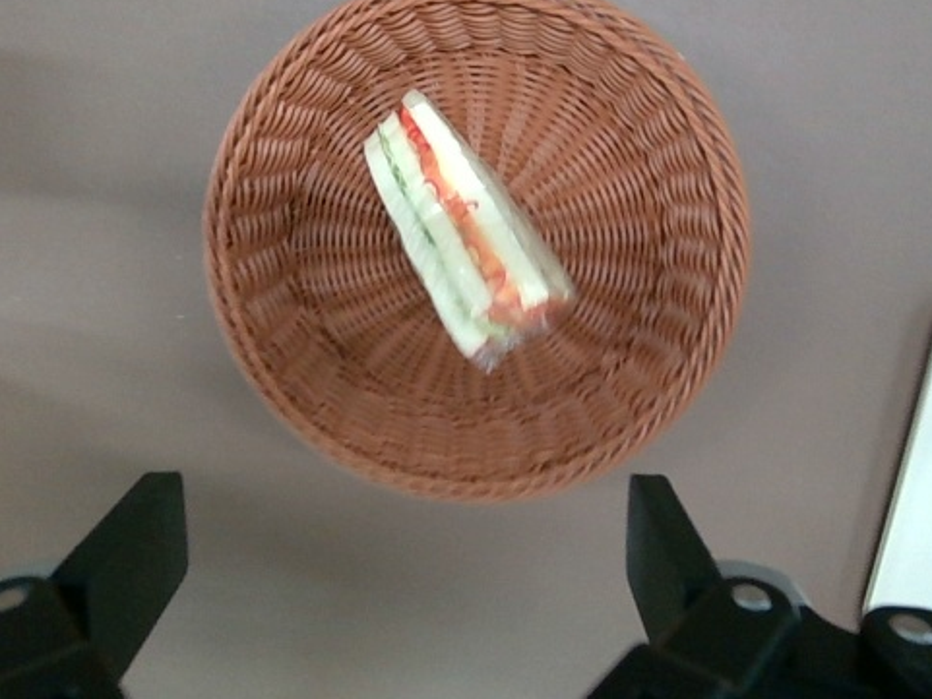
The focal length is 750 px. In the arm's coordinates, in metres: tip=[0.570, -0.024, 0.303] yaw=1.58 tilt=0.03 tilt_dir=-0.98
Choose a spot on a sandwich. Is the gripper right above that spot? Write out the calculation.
Sandwich: pixel (495, 281)
Spot straight below the gripper: (449, 285)
Gap right in the image: about 0.021 m
Gap up in the image: about 0.003 m
Image right, in the arm's axes = (cos(yaw), sin(yaw)) = (cos(1.58), sin(1.58)) = (-0.009, 1.000)
Image up, in the arm's axes = (-sin(yaw), cos(yaw)) = (-1.000, -0.009)
Move = gap right * image right + gap up * image up = 0.021 * (-0.009, 1.000) + 0.003 * (-1.000, -0.009) = (-0.003, 0.021) m
Goal = tip + move = (0.570, -0.024) + (-0.003, 0.021) = (0.567, -0.003) m
Distance to move = sqrt((-0.003)^2 + 0.021^2) = 0.021 m
Lined up (within 0.02 m)? 0.021 >= 0.02, so no
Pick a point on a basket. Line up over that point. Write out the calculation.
Basket: pixel (590, 117)
Spot straight below the gripper: (449, 285)
Gap right in the image: about 0.078 m
Gap up in the image: about 0.074 m
Image right, in the arm's axes = (cos(yaw), sin(yaw)) = (cos(1.58), sin(1.58)) = (-0.009, 1.000)
Image up, in the arm's axes = (-sin(yaw), cos(yaw)) = (-1.000, -0.009)
Move = gap right * image right + gap up * image up = 0.078 * (-0.009, 1.000) + 0.074 * (-1.000, -0.009) = (-0.075, 0.077) m
Goal = tip + move = (0.570, -0.024) + (-0.075, 0.077) = (0.495, 0.053) m
Distance to move = sqrt((-0.075)^2 + 0.077^2) = 0.107 m
Lined up already (within 0.02 m)? 0.107 >= 0.02, so no
